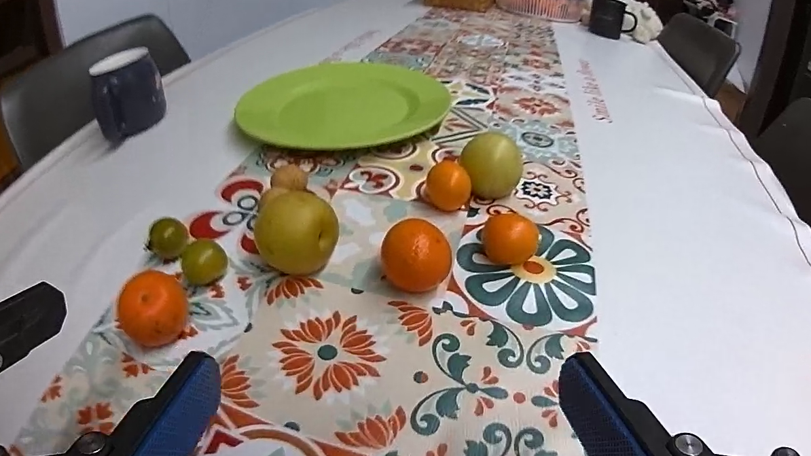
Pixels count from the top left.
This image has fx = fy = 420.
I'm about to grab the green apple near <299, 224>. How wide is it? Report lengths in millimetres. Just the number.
48

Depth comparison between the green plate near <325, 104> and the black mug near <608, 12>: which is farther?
black mug

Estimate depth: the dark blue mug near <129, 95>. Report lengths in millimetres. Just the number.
382

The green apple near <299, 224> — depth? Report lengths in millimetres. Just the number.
224

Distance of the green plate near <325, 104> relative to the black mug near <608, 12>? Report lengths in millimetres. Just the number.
769

